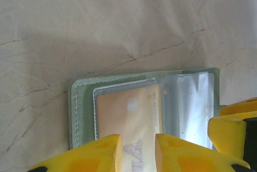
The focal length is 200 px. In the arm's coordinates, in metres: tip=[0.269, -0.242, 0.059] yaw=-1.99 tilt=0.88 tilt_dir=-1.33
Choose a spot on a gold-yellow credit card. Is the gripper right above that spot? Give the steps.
Gold-yellow credit card: at (128, 109)
Going straight down, the gripper lands at: (93, 129)
Gap right in the picture ≈ 0.024 m
Gap up in the picture ≈ 0.010 m
Picture right, in the arm's axes = (cos(yaw), sin(yaw)) = (cos(-1.99), sin(-1.99)) = (-0.407, -0.913)
Picture up, in the arm's axes = (-sin(yaw), cos(yaw)) = (0.913, -0.407)
Move = gap right × picture right + gap up × picture up = 0.024 × (-0.407, -0.913) + 0.010 × (0.913, -0.407) = (-0.001, -0.026) m
Goal = tip + move = (0.269, -0.242) + (-0.001, -0.026) = (0.268, -0.268) m
Length of the move = √((-0.001)² + (-0.026)²) = 0.026 m
Lined up (within 0.02 m)? 0.026 ≥ 0.02, so no
